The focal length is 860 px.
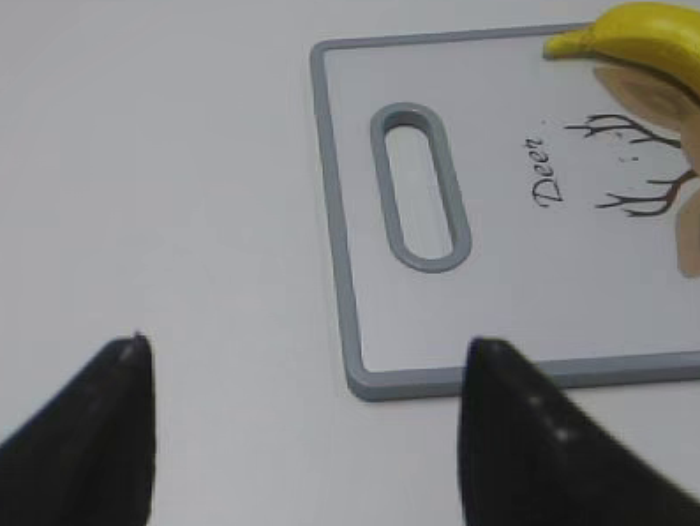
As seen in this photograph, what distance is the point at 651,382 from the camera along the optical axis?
393 millimetres

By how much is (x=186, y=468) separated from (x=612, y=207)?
0.239 metres

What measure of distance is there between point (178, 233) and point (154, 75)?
12.4 centimetres

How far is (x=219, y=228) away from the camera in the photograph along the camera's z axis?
0.439 m

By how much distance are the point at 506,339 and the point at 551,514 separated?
0.320 m

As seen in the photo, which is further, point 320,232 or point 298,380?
point 320,232

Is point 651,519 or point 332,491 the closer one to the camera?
point 651,519

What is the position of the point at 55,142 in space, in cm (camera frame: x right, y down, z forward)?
(-16.6, -6.8, 47.6)

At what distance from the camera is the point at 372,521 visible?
0.356 metres

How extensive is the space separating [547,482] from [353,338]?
30.6 centimetres

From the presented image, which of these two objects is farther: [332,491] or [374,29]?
[374,29]

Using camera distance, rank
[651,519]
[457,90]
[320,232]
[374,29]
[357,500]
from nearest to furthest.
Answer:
[651,519] → [357,500] → [320,232] → [457,90] → [374,29]

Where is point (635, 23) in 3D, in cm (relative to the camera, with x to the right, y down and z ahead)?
(15.8, -13.2, 48.2)

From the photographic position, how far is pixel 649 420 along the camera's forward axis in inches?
15.05

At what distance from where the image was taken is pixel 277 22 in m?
0.535

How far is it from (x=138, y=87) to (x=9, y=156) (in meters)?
0.084

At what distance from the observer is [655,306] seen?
1.336ft

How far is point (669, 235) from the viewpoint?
0.430 metres

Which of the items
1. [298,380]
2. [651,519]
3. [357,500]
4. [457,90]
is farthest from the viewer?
[457,90]

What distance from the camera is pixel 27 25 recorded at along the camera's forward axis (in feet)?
1.762

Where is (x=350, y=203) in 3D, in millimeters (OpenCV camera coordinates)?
(0, -30, 443)

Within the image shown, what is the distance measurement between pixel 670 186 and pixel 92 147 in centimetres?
30.7

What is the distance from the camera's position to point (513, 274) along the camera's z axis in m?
0.418
